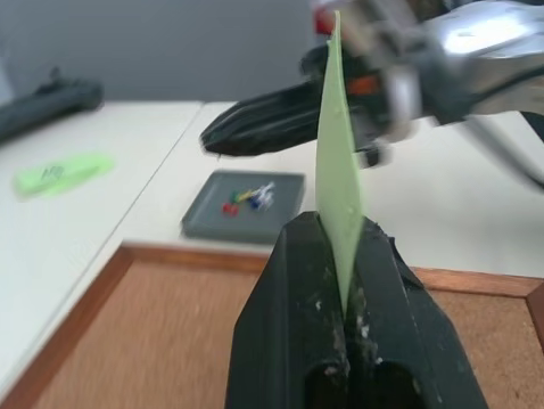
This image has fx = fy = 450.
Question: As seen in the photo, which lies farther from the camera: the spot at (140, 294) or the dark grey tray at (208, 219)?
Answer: dark grey tray at (208, 219)

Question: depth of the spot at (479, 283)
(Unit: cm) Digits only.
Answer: 27.6

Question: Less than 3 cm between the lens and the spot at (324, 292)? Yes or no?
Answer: no

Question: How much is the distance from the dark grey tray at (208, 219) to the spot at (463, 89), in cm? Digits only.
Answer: 22.0

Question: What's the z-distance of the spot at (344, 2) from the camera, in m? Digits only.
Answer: 0.212

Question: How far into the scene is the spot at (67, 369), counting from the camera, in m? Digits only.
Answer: 0.252

